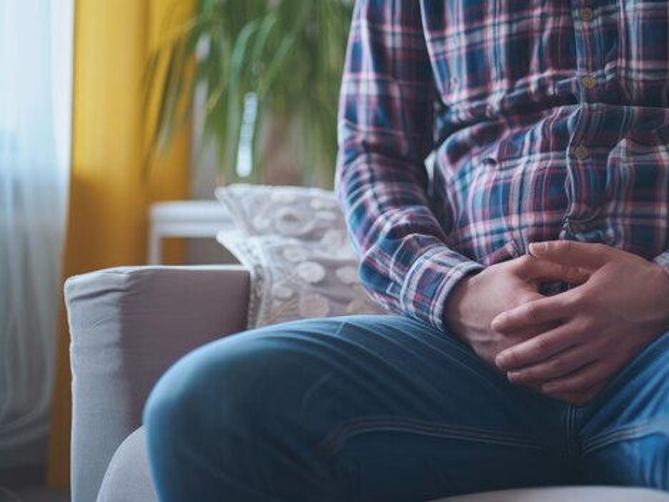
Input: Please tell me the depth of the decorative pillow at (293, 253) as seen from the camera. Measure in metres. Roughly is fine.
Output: 2.4
